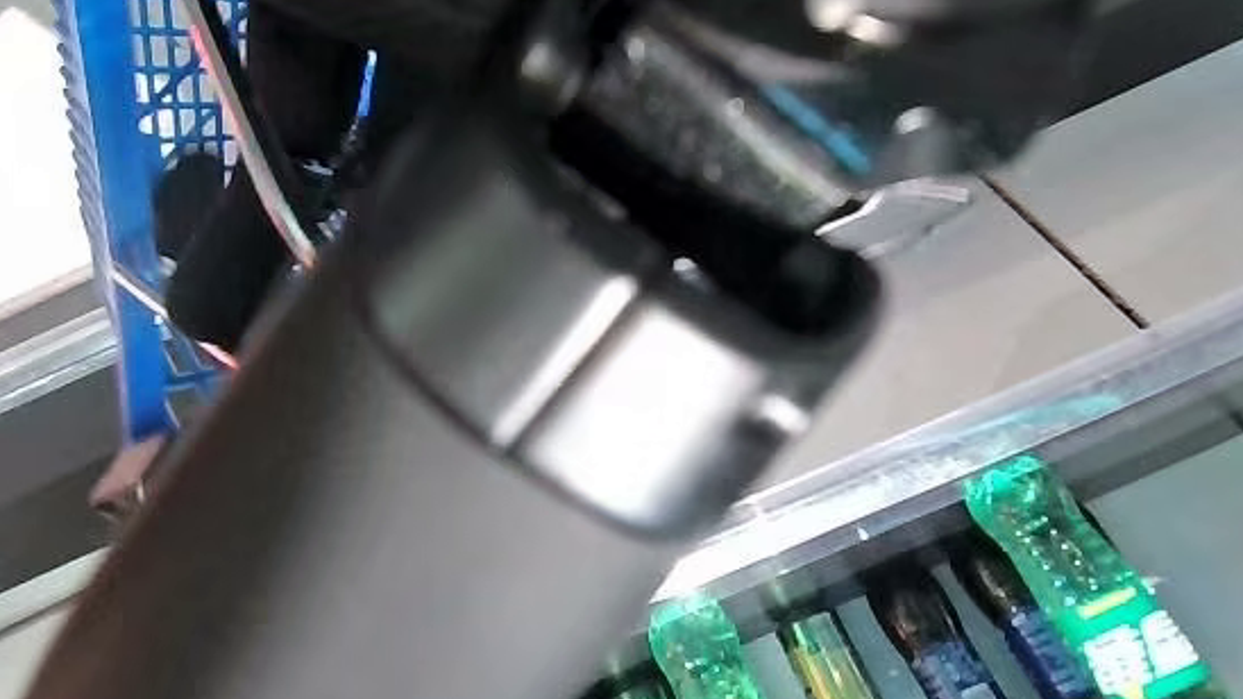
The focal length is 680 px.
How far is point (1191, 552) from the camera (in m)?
0.586
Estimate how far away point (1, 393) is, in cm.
67.3
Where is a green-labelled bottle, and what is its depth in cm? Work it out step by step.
Location: (1164, 695)
Opposite edges: (1096, 679), (1174, 624)
Size in pixels = sqrt((1174 - 1096)^2 + (679 - 624)^2) = 95 px
True size ≈ 5.3 cm
Distance = focal length * true size / size in pixels = 680 * 5.3 / 95 = 37.9 cm
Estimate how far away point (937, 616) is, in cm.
57.9
